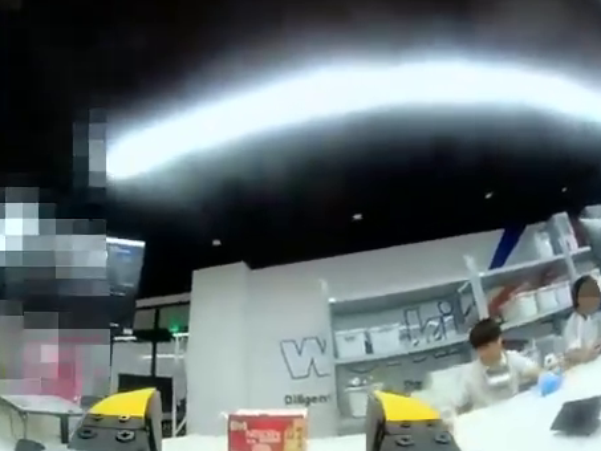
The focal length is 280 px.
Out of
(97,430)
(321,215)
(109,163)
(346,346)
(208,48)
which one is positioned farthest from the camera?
(321,215)

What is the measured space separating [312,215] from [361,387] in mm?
1687

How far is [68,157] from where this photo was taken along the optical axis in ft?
5.57

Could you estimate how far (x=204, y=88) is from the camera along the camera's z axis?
63.58 inches

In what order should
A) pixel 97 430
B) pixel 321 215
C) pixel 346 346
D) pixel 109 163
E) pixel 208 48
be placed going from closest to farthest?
pixel 97 430
pixel 208 48
pixel 109 163
pixel 346 346
pixel 321 215

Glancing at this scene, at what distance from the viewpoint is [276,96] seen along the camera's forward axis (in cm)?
159.7

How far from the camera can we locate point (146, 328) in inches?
145.47

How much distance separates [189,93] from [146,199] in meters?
1.20

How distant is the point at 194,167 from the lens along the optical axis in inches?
85.87

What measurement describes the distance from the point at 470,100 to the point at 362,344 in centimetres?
228.9

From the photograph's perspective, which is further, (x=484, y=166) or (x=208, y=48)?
(x=484, y=166)

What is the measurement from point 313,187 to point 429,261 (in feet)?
5.59

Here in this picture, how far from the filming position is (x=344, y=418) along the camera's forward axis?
6.569 feet

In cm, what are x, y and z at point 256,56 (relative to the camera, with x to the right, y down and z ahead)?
(-23.1, -106.4, 150.8)

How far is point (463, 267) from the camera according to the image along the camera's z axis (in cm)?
299.5

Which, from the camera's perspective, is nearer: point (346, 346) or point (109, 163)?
point (109, 163)

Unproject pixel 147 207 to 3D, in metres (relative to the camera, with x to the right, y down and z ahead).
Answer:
(-1.451, -0.209, 2.425)

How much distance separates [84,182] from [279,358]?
2.68 metres

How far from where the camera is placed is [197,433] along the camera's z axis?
221.6 centimetres

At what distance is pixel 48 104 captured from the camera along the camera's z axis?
4.211 feet

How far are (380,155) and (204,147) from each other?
1434 mm

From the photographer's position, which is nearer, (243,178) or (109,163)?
(109,163)

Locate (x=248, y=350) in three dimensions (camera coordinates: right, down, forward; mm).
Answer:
(-560, 1397, 2880)
